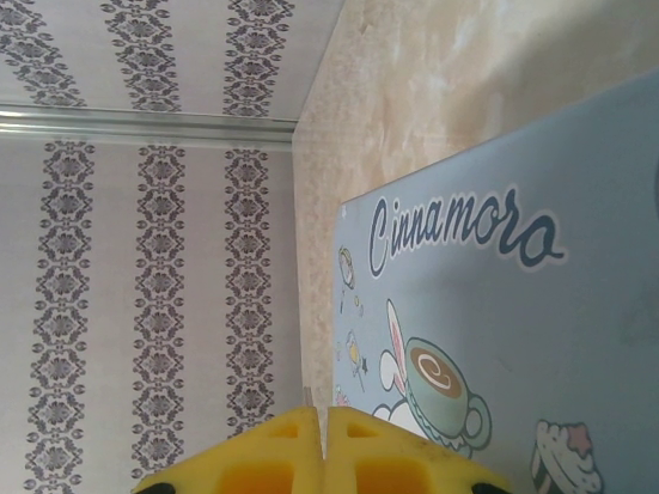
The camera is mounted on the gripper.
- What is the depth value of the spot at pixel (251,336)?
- ~72.2 centimeters
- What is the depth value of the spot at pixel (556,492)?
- ~6.7 centimeters
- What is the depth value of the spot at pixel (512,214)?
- ~7.9 centimeters
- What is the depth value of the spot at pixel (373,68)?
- ~37.0 centimeters
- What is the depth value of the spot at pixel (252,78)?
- ~64.8 centimeters
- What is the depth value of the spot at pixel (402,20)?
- ~31.5 centimeters
